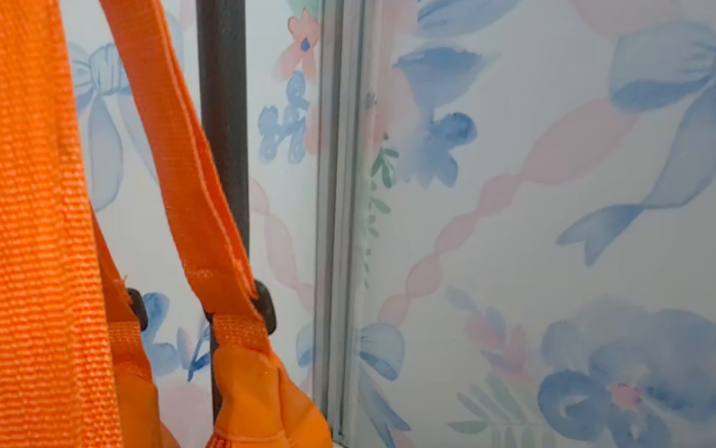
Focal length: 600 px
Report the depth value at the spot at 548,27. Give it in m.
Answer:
About 0.538 meters
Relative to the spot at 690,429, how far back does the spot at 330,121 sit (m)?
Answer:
About 0.094 meters
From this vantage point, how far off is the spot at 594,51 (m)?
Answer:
About 0.524 meters
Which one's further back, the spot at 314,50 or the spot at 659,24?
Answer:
The spot at 314,50
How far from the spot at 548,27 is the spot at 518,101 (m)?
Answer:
About 0.051 meters
